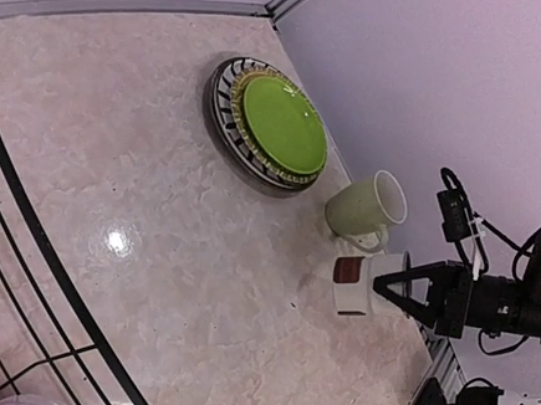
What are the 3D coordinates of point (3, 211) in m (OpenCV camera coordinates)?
(-0.235, 0.005, 0.339)

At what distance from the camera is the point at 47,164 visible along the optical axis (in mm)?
385

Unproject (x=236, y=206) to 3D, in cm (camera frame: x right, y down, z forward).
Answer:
(-4.1, 0.5, 53.8)

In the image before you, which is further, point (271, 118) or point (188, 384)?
point (271, 118)

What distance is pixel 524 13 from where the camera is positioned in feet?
1.840

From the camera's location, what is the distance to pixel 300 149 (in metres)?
0.589

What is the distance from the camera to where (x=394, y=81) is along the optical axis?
725 mm

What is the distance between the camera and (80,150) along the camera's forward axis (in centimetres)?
41.4

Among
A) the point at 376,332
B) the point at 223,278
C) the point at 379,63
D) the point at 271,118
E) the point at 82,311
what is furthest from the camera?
the point at 379,63

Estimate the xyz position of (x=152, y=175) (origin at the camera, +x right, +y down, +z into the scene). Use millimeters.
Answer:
(-128, -30, 467)

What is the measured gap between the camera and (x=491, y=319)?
1.252ft

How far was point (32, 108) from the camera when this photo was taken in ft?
1.279

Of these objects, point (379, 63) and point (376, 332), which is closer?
point (376, 332)

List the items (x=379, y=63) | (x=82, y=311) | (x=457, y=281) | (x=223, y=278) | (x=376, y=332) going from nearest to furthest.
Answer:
(x=82, y=311)
(x=457, y=281)
(x=223, y=278)
(x=376, y=332)
(x=379, y=63)

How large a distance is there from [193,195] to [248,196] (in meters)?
0.085

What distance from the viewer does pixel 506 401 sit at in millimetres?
542

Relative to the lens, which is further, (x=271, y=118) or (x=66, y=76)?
(x=271, y=118)

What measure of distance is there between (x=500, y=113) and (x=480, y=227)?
0.325m

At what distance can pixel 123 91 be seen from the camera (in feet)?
1.569

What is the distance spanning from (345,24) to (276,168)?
1.211ft

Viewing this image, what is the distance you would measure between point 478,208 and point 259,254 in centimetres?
40.5

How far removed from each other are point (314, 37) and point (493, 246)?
50.3 centimetres

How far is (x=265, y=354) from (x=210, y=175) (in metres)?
0.221
